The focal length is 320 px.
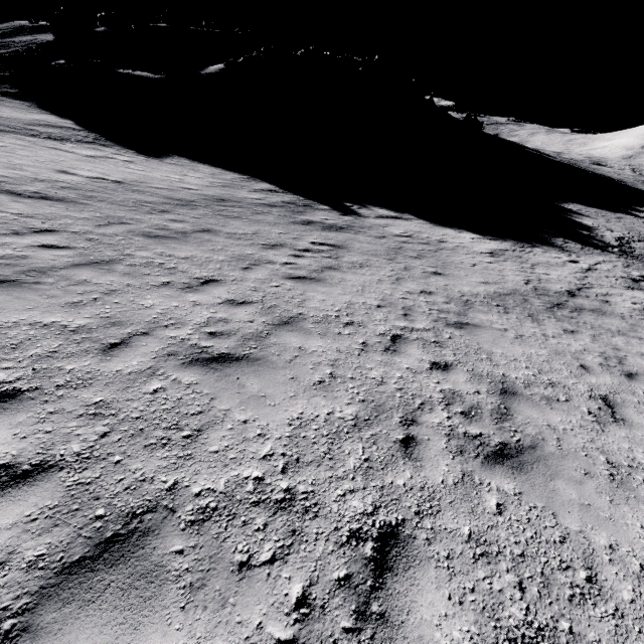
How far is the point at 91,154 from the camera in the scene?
58.1 ft

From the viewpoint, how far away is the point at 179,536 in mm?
2594

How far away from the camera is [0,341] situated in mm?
4047

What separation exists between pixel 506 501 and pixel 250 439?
2.95m

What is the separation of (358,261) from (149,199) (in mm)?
8160

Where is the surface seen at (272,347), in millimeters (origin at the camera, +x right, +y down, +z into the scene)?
(-816, 420, 5273)

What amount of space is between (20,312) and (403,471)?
18.6ft

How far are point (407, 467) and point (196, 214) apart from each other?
11.1 metres

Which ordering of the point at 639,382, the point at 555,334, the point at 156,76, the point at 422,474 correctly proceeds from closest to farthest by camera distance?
the point at 422,474
the point at 639,382
the point at 555,334
the point at 156,76

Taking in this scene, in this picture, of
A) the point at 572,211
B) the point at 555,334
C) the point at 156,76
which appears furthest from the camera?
the point at 156,76

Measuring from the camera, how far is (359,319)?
22.9ft

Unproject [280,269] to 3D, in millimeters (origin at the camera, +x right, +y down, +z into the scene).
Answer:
(-1123, -1420, 8656)

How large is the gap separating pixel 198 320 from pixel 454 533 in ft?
15.2

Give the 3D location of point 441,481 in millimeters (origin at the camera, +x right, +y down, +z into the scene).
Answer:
(1351, 1807, 3648)

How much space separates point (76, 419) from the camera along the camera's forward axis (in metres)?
3.32

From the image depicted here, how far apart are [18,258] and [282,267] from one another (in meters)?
5.39

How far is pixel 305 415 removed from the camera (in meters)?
4.10

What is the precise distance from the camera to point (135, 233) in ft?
28.1

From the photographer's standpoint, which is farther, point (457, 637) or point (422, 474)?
point (422, 474)

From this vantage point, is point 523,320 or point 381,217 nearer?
point 523,320

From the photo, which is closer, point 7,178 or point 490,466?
point 490,466

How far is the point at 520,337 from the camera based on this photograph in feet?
26.5

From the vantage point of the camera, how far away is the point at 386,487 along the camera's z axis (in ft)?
11.2
